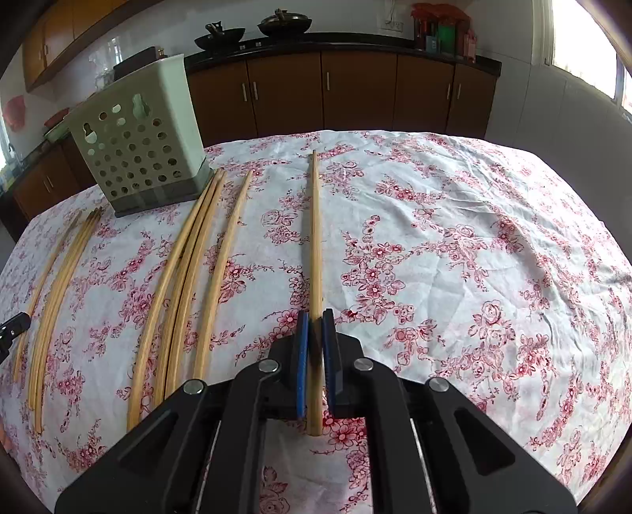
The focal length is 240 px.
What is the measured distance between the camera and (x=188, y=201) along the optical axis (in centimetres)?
21.9

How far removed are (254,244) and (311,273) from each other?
52mm

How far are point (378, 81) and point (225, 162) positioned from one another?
123.3 centimetres

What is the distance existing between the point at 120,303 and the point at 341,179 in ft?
0.740

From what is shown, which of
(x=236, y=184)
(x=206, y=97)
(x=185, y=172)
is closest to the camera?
(x=185, y=172)

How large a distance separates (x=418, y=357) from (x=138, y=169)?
0.911 feet

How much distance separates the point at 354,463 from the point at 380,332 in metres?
0.072

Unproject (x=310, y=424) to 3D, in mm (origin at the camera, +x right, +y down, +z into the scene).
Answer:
(-2, 78, 95)

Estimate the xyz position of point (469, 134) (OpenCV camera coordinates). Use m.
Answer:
(1.063, -0.846, 1.286)

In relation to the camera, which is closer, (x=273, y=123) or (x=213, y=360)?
(x=213, y=360)

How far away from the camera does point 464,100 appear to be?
109.2 cm

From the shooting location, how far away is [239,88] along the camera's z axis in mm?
1016

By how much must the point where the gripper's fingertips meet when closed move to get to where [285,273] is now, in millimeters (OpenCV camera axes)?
(-20, -26, 27)

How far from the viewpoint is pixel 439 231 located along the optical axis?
0.177m

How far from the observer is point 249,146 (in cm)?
29.1

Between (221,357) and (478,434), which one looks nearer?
(478,434)

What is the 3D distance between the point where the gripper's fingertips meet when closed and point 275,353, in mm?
45

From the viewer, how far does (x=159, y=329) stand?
13.0cm

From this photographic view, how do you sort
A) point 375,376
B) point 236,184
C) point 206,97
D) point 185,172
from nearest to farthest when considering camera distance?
point 375,376
point 185,172
point 236,184
point 206,97

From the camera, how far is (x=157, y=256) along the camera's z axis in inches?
6.76

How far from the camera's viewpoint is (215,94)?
1.014m

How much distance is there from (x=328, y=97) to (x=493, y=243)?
1.281 metres

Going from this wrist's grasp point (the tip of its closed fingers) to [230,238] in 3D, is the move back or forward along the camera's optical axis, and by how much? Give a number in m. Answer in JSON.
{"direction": "forward", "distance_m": 0.049}

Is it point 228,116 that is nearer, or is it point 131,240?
point 131,240

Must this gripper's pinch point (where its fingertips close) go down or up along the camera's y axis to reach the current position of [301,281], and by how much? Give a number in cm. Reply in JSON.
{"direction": "up", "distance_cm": 2.1}

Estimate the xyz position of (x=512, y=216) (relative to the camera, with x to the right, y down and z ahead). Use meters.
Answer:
(0.204, -0.042, 0.189)

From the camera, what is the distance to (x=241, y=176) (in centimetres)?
24.1
